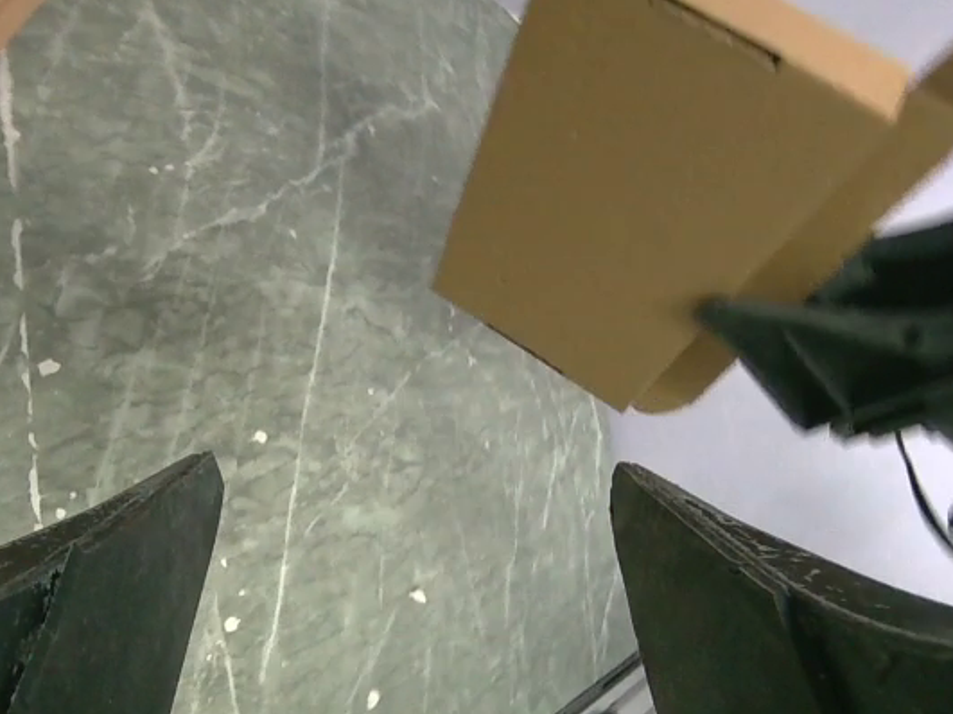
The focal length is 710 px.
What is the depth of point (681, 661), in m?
0.109
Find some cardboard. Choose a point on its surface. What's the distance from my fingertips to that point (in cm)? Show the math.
Where the fingertips would meet: at (427, 480), depth ≈ 14.9 cm
Cardboard: at (688, 131), depth ≈ 26.2 cm
Ahead = object depth - fingertip depth = 26.2 - 14.9 = 11.3 cm
Right of the fingertips ≈ 9.9 cm
Down from the fingertips ≈ -11.6 cm
Total distance = sqrt(ahead^2 + right^2 + down^2) = sqrt(11.3^2 + 9.9^2 + (-11.6)^2) = 19.0 cm
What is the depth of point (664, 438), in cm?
76.9
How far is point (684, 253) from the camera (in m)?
0.297
